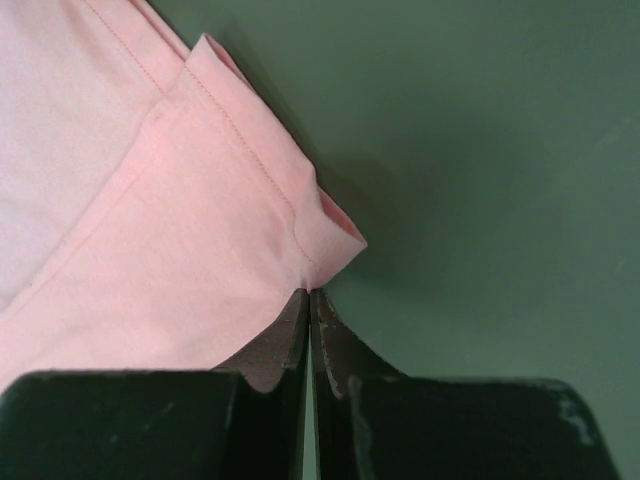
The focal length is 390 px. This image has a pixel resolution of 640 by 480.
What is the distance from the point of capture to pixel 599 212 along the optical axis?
12.5 cm

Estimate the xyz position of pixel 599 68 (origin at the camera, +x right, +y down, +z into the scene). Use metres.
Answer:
(0.086, -0.054, 0.119)

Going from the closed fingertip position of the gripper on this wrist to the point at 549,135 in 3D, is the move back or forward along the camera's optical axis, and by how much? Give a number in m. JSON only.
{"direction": "back", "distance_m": 0.022}

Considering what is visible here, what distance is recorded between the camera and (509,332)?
142mm

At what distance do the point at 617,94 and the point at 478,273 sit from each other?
0.070m

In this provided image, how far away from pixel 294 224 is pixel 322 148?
0.107 ft

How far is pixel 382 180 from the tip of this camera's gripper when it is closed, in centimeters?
5.2

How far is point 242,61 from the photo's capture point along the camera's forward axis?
166mm

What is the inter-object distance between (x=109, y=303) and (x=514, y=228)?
214mm

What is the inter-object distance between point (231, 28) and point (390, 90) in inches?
2.98

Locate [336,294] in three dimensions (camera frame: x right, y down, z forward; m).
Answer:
(0.007, 0.022, 0.168)

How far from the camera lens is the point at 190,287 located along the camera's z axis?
0.199 metres

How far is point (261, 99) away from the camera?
0.164 metres

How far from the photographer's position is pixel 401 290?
0.156 m

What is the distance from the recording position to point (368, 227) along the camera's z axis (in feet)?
0.514

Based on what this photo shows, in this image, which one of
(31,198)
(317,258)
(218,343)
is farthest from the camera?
(31,198)

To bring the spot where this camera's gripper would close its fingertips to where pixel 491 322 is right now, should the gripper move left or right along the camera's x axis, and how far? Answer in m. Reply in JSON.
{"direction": "right", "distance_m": 0.067}

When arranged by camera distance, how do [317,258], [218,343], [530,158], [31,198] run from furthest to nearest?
1. [31,198]
2. [218,343]
3. [317,258]
4. [530,158]

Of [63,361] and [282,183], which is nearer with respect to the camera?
[282,183]

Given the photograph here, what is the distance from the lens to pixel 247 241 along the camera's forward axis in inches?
7.03

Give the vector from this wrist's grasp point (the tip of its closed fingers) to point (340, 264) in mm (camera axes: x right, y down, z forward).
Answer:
(12, -12, 7)

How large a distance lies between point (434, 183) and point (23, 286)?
0.887ft

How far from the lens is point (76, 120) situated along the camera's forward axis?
212mm

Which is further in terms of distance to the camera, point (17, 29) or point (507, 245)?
point (17, 29)

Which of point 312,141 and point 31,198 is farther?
point 31,198

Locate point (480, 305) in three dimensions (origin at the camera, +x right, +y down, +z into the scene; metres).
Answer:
(0.060, 0.023, 0.145)

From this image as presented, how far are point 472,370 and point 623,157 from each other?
0.089m
